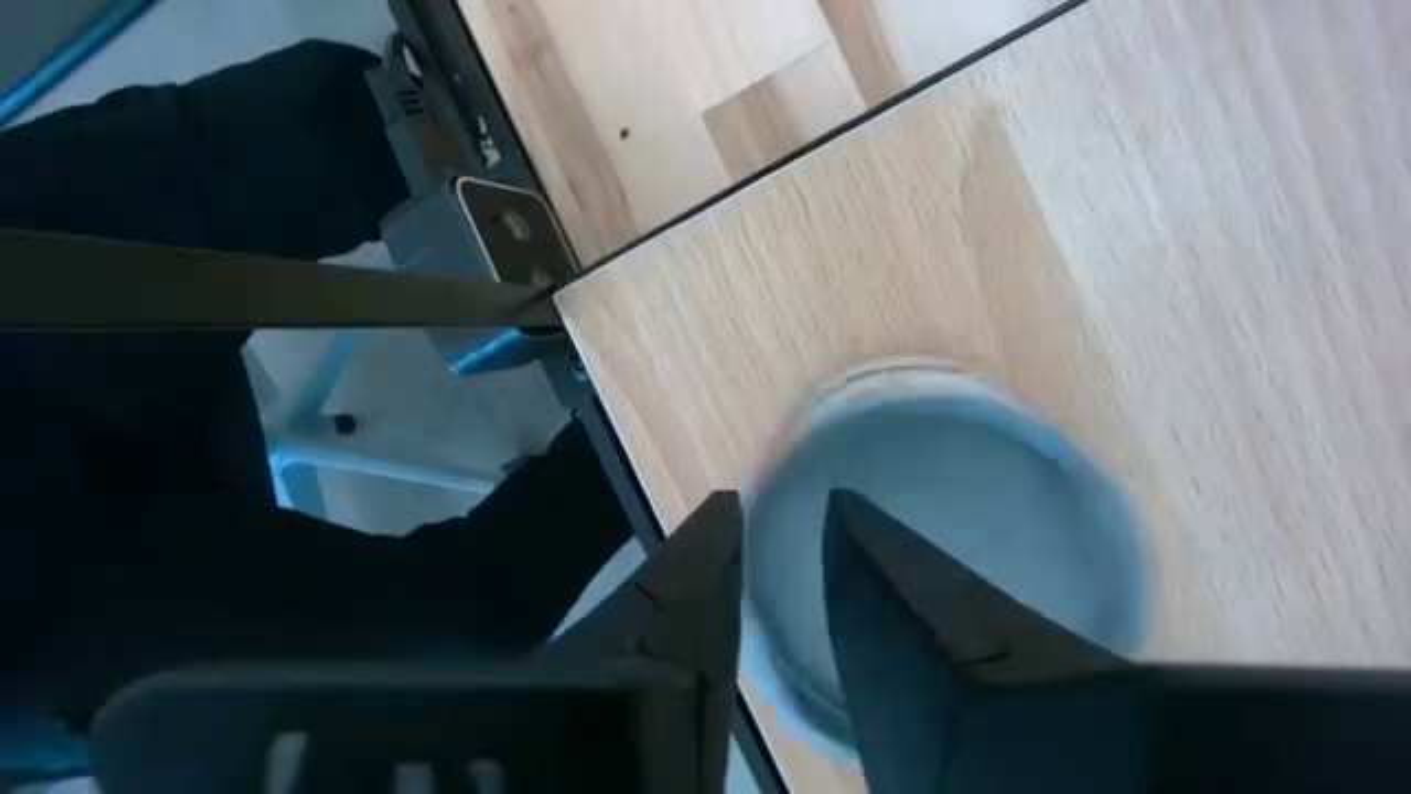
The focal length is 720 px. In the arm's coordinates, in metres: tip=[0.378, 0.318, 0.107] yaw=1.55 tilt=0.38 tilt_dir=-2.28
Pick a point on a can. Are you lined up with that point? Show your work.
Can: at (995, 550)
Spot straight below the gripper: (820, 468)
Error right in the image ≈ 0.035 m
Error up in the image ≈ -0.015 m
Image right, in the arm's axes = (cos(yaw), sin(yaw)) = (cos(1.55), sin(1.55)) = (0.021, 1.000)
Image up, in the arm's axes = (-sin(yaw), cos(yaw)) = (-1.000, 0.021)
Move = error right × image right + error up × image up = 0.035 × (0.021, 1.000) + (-0.015) × (-1.000, 0.021) = (0.016, 0.035) m
Target = tip + move = (0.378, 0.318) + (0.016, 0.035) = (0.394, 0.353) m
Distance to move = √(0.016² + 0.035²) = 0.038 m
Lined up (within 0.02 m)? 0.038 ≥ 0.02, so no
